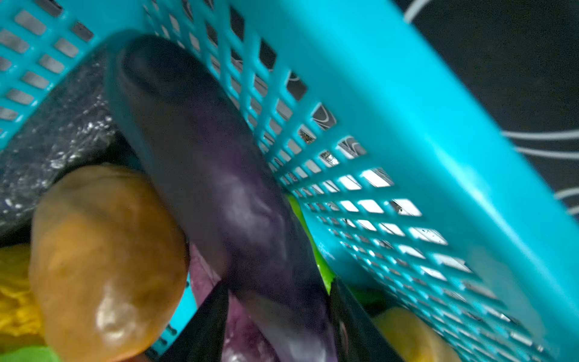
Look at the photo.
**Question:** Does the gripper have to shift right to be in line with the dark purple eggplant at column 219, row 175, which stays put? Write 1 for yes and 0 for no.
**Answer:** 0

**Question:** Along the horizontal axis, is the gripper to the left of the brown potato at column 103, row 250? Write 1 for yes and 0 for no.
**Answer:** 0

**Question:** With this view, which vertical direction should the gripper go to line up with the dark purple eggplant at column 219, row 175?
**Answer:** up

